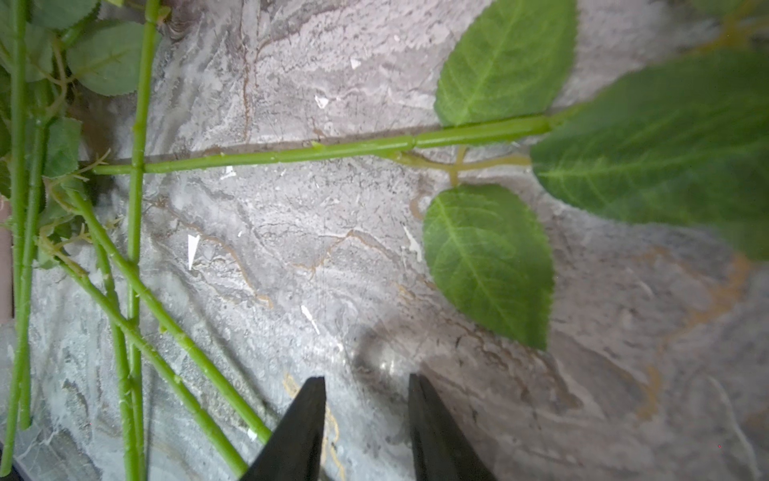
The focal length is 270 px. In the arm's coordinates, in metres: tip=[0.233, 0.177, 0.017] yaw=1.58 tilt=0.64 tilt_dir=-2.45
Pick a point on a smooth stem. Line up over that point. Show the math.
Smooth stem: at (333, 150)
Spot straight below the gripper: (382, 377)
Offset right in the image: about -0.015 m
Offset up in the image: about 0.080 m
Image right, in the arm's axes = (cos(yaw), sin(yaw)) = (cos(1.58), sin(1.58)) = (-0.009, 1.000)
Image up, in the arm's axes = (-sin(yaw), cos(yaw)) = (-1.000, -0.009)
Move = offset right * image right + offset up * image up = -0.015 * (-0.009, 1.000) + 0.080 * (-1.000, -0.009) = (-0.080, -0.016) m
Goal = tip + move = (0.233, 0.177) + (-0.080, -0.016) = (0.153, 0.161) m
Distance to move = sqrt((-0.080)^2 + (-0.016)^2) = 0.082 m
Lined up before the move (within 0.02 m)? 0.082 >= 0.02, so no
